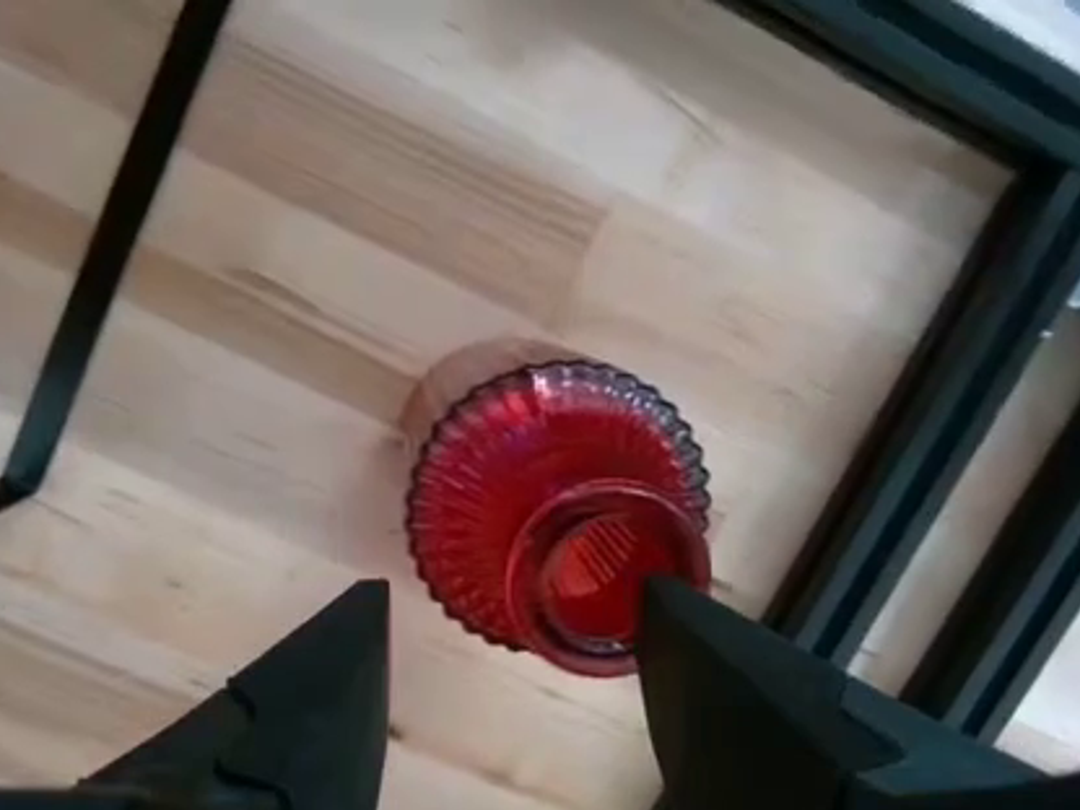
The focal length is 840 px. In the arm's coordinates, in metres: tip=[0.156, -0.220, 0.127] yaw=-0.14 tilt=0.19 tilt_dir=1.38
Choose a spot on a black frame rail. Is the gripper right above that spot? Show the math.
Black frame rail: at (920, 478)
Going straight down, the gripper lands at: (507, 575)
Error right in the image ≈ 0.130 m
Error up in the image ≈ -0.006 m, after correcting for the viewing angle (in raw pixels, the point is above the landing spot)
Image right, in the arm's axes = (cos(yaw), sin(yaw)) = (cos(-0.14), sin(-0.14)) = (0.990, -0.140)
Image up, in the arm's axes = (-sin(yaw), cos(yaw)) = (0.140, 0.990)
Move = error right × image right + error up × image up = 0.130 × (0.990, -0.140) + (-0.006) × (0.140, 0.990) = (0.128, -0.024) m
New position = tip + move = (0.156, -0.220) + (0.128, -0.024) = (0.284, -0.244) m
Distance to move = √(0.128² + (-0.024)²) = 0.130 m
Lined up (within 0.02 m)? 0.130 ≥ 0.02, so no
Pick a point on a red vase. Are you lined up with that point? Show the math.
Red vase: at (556, 507)
Going straight down, the gripper lands at: (507, 575)
Error right in the image ≈ 0.008 m
Error up in the image ≈ 0.010 m
Image right, in the arm's axes = (cos(yaw), sin(yaw)) = (cos(-0.14), sin(-0.14)) = (0.990, -0.140)
Image up, in the arm's axes = (-sin(yaw), cos(yaw)) = (0.140, 0.990)
Move = error right × image right + error up × image up = 0.008 × (0.990, -0.140) + 0.010 × (0.140, 0.990) = (0.009, 0.009) m
New position = tip + move = (0.156, -0.220) + (0.009, 0.009) = (0.165, -0.211) m
Distance to move = √(0.009² + 0.009²) = 0.013 m
Lined up (within 0.02 m)? 0.013 < 0.02, so yes
